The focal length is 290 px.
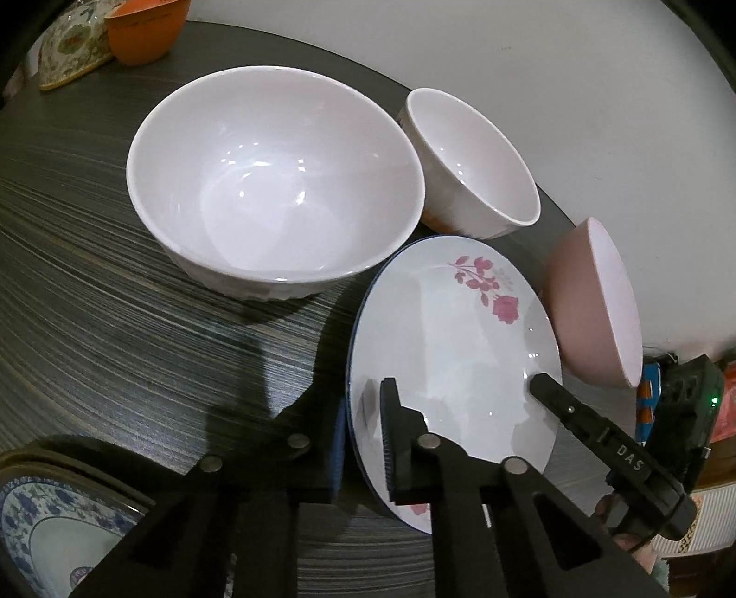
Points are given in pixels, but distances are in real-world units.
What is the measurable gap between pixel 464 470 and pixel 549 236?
351mm

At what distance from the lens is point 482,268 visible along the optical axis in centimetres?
17.0

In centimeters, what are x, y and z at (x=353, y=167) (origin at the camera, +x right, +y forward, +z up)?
(-0.7, 13.2, 6.6)

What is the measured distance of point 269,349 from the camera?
0.127 m

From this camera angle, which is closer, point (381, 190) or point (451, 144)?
point (381, 190)

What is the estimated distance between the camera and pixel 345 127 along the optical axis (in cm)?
12.3

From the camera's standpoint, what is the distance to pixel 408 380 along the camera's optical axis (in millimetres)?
136

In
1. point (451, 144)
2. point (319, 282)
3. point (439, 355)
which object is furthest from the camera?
point (451, 144)

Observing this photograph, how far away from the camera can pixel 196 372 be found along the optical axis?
0.108m

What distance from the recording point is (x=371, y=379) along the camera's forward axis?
0.382 ft

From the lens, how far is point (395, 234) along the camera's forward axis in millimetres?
102

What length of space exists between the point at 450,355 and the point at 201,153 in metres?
0.170

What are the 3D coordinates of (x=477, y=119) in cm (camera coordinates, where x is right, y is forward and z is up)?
(8.5, 18.0, 14.2)

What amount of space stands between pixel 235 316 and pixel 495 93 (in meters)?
0.327

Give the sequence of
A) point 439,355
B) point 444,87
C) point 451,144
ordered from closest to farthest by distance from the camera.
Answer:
1. point 439,355
2. point 451,144
3. point 444,87

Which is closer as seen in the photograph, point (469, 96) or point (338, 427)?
point (338, 427)

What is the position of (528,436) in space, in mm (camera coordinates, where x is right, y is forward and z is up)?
(113, 159, -95)

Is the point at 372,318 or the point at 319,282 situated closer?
the point at 319,282

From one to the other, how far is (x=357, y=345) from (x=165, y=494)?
0.290ft

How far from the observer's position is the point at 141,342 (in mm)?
98

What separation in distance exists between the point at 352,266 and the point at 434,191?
8.8 cm

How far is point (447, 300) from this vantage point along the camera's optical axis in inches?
6.45

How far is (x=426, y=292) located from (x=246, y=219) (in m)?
0.104
